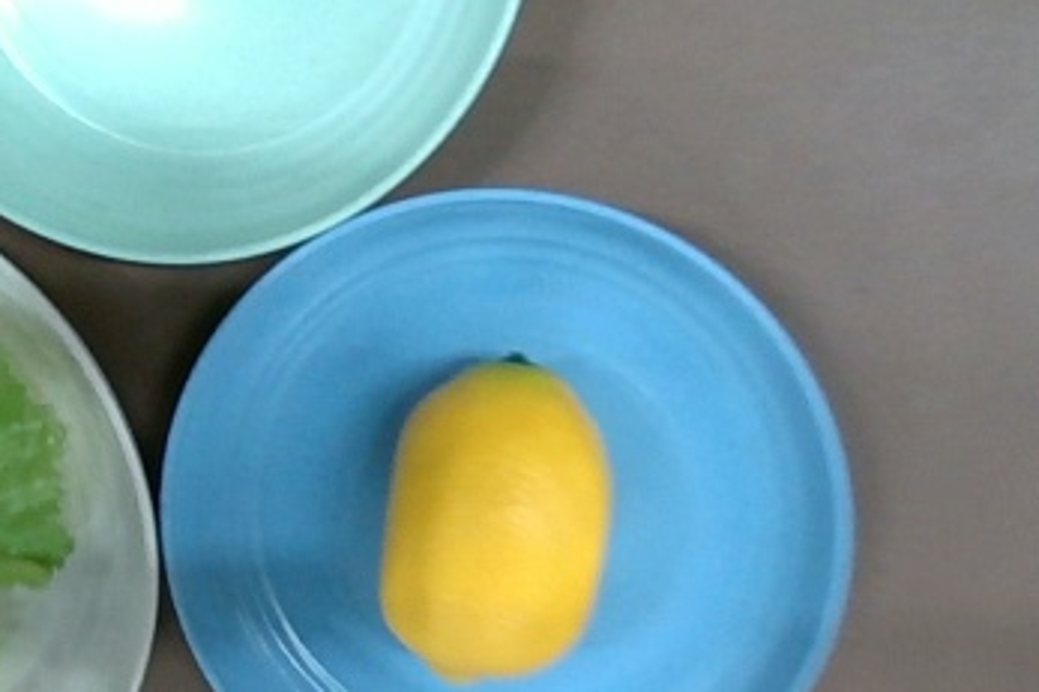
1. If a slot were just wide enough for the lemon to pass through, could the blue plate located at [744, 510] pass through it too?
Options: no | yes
no
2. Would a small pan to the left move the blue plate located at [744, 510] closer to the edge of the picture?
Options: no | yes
yes
